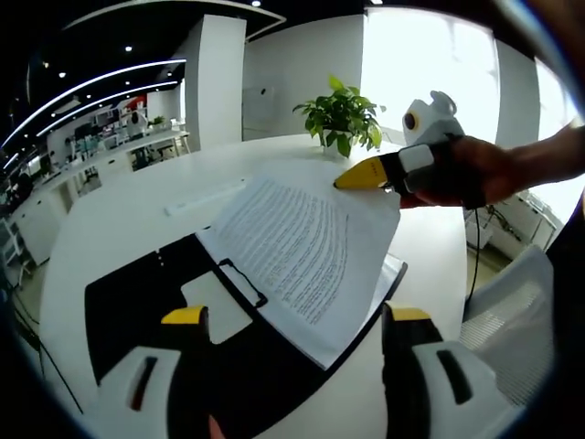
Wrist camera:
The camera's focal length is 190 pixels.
The point at (208, 146) is at a depth of 2.48 metres.
Relative to the camera, the point at (285, 124) sits at a depth of 2.85 metres.
Of the point at (431, 161) and the point at (356, 345), the more remote from the camera is the point at (356, 345).
Of the point at (281, 303) and the point at (280, 134), the camera is farther from the point at (280, 134).
The point at (356, 345) and the point at (431, 161) sit about 0.21 metres from each other.
The camera is separated from the point at (303, 75) by 2.28 metres.
